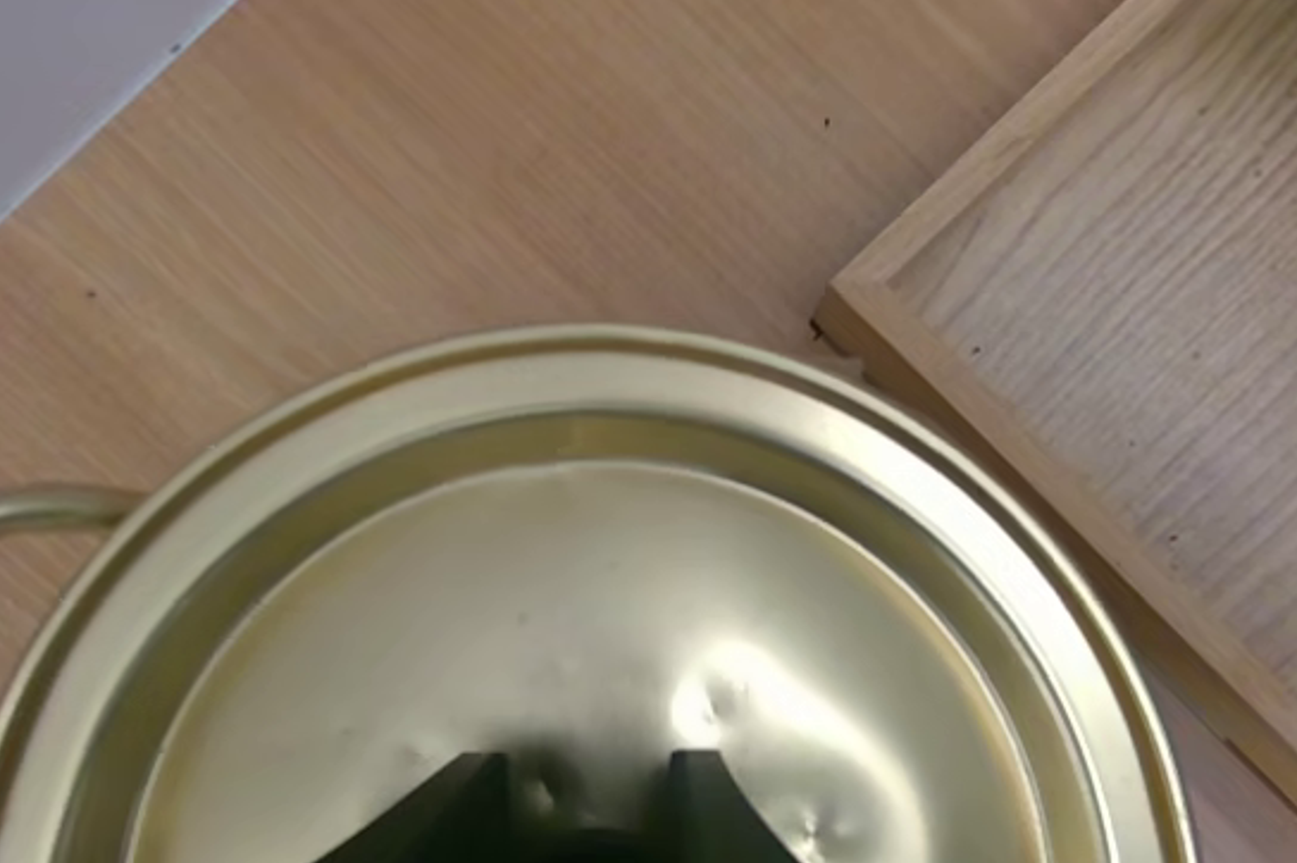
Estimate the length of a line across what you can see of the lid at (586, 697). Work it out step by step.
Real span ≈ 16.1 cm
Endpoints: (35, 641), (1169, 758)
Apparent span = √((1169 - 35)² + (758 - 641)²) = 1140 px
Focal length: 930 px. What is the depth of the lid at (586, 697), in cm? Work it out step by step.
Depth = focal length · real span / apparent span = 930 · 16.1 / 1140 = 13.1 cm
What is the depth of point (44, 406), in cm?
20.8
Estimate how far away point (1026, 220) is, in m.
0.20
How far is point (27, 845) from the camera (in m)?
0.13
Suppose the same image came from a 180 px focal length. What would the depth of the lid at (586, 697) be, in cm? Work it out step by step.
Depth = focal length · real span / apparent span = 180 · 16.1 / 1140 = 2.5 cm
